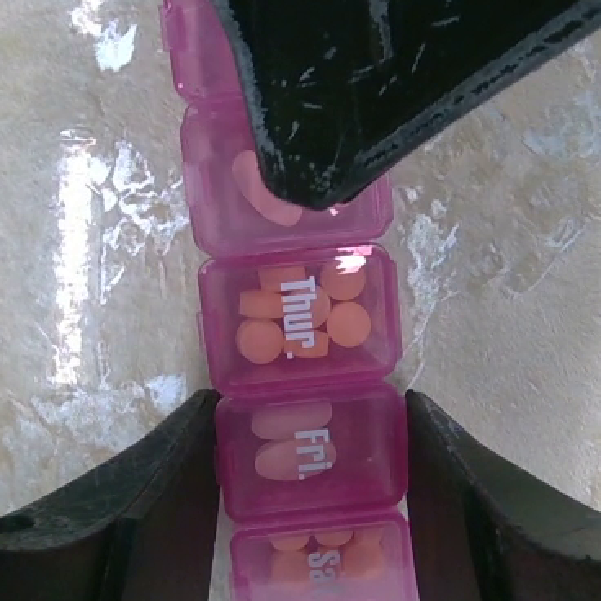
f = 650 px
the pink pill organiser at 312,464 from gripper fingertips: 0.019m.
